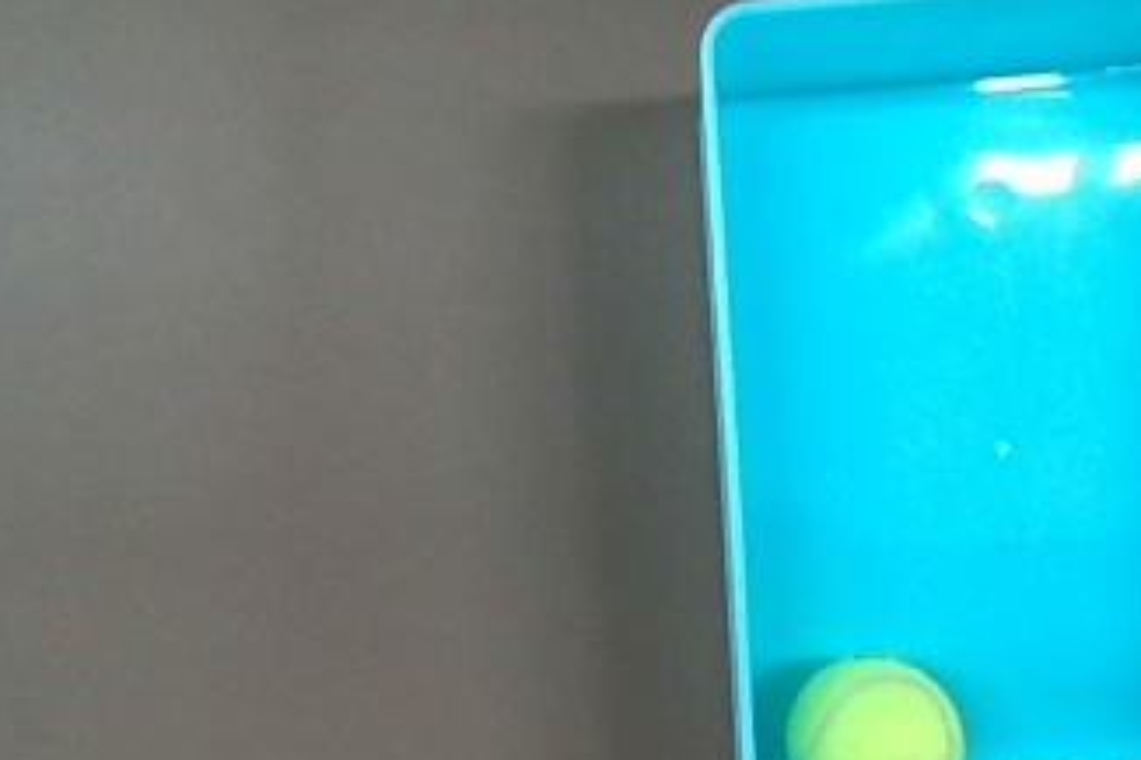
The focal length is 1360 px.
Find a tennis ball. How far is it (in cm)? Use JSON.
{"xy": [876, 737], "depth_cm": 49.1}
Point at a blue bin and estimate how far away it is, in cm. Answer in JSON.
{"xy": [1086, 257], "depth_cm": 53.4}
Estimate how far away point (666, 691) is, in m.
0.557
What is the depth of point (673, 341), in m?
0.544
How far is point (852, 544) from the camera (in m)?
0.548
